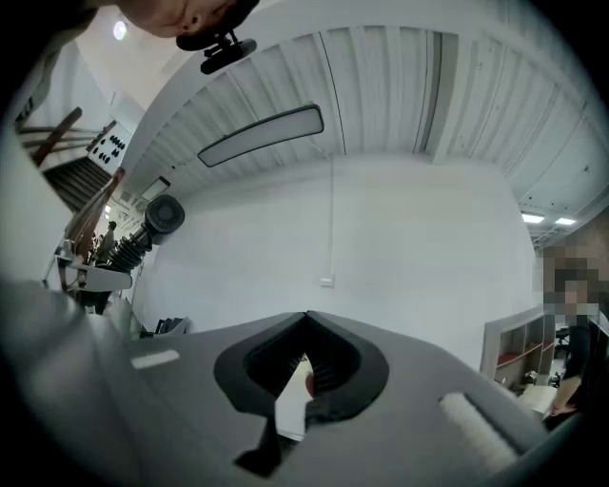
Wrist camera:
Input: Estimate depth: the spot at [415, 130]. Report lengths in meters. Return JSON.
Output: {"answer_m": 0.862}
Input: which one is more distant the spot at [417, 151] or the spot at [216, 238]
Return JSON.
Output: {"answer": "spot at [216, 238]"}
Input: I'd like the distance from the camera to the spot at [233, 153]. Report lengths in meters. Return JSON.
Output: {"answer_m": 1.007}
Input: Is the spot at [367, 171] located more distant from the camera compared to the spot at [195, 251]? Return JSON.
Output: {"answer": false}
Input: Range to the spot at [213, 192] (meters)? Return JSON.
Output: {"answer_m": 1.807}
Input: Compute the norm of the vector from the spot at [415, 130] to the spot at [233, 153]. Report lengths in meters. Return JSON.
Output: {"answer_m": 1.552}
